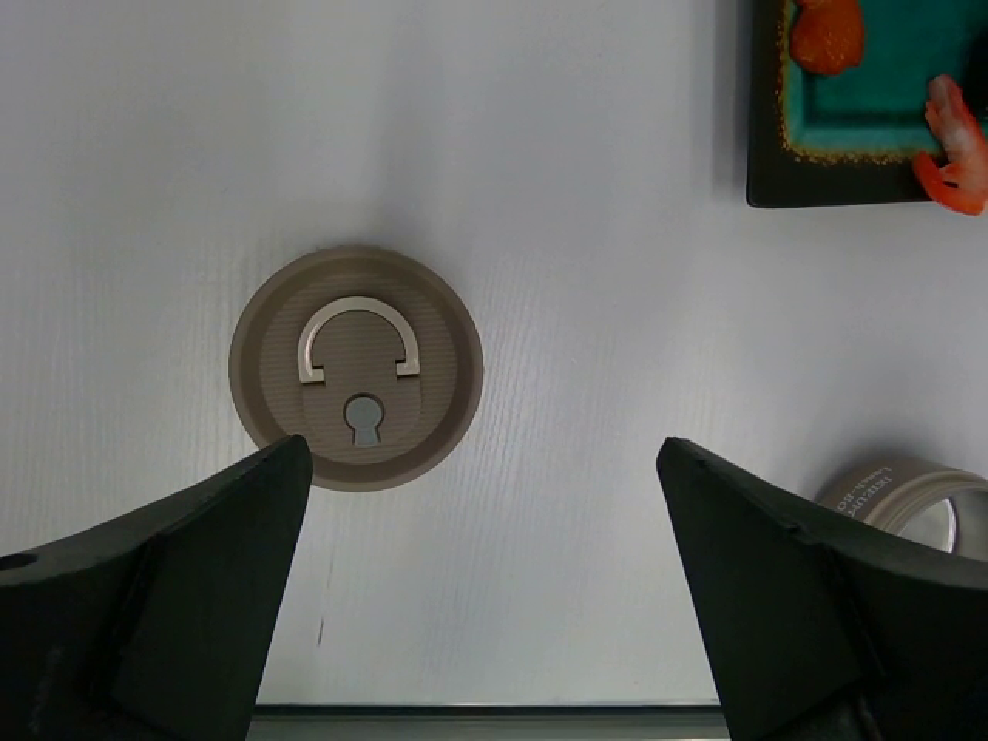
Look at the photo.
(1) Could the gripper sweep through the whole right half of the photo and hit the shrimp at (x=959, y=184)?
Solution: Yes.
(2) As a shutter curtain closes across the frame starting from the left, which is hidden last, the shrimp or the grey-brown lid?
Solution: The shrimp.
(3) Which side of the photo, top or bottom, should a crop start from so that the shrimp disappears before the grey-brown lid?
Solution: Top.
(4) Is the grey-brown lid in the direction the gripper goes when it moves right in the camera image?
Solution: No.
